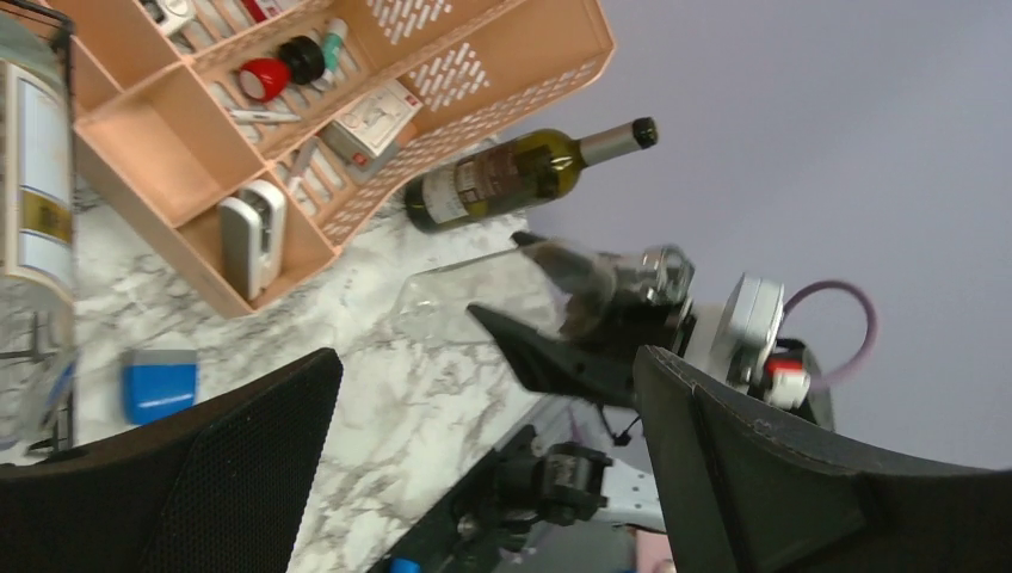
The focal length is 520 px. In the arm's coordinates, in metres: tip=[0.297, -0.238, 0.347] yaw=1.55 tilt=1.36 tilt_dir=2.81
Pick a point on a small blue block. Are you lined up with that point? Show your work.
Small blue block: at (159, 370)
Going straight down, the gripper lands at: (82, 419)
Gap right in the image ≈ 0.029 m
Gap up in the image ≈ 0.034 m
Image right, in the arm's axes = (cos(yaw), sin(yaw)) = (cos(1.55), sin(1.55)) = (0.021, 1.000)
Image up, in the arm's axes = (-sin(yaw), cos(yaw)) = (-1.000, 0.021)
Move = gap right × image right + gap up × image up = 0.029 × (0.021, 1.000) + 0.034 × (-1.000, 0.021) = (-0.033, 0.030) m
Goal = tip + move = (0.297, -0.238) + (-0.033, 0.030) = (0.264, -0.208) m
Length of the move = √((-0.033)² + 0.030²) = 0.045 m
Lined up (within 0.02 m)? 0.045 ≥ 0.02, so no
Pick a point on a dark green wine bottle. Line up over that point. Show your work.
Dark green wine bottle: at (522, 173)
Going straight down, the gripper lands at: (82, 419)
Gap right in the image ≈ 0.262 m
Gap up in the image ≈ 0.250 m
Image right, in the arm's axes = (cos(yaw), sin(yaw)) = (cos(1.55), sin(1.55)) = (0.021, 1.000)
Image up, in the arm's axes = (-sin(yaw), cos(yaw)) = (-1.000, 0.021)
Move = gap right × image right + gap up × image up = 0.262 × (0.021, 1.000) + 0.250 × (-1.000, 0.021) = (-0.244, 0.267) m
Goal = tip + move = (0.297, -0.238) + (-0.244, 0.267) = (0.053, 0.029) m
Length of the move = √((-0.244)² + 0.267²) = 0.362 m
Already lined up (within 0.02 m)? 0.362 ≥ 0.02, so no
